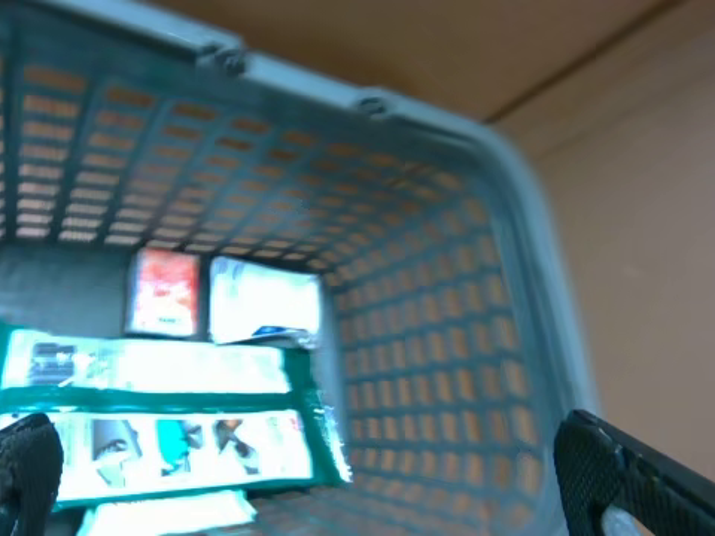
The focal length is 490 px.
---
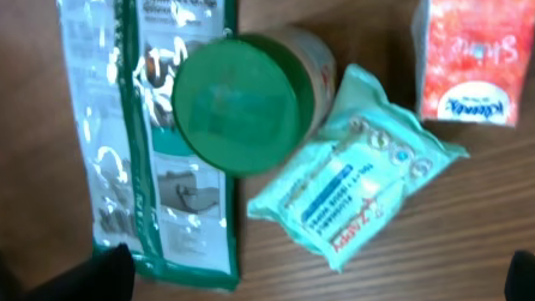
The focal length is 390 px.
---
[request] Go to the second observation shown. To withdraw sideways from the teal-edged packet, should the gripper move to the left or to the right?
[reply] left
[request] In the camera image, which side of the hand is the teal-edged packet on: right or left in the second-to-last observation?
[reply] left
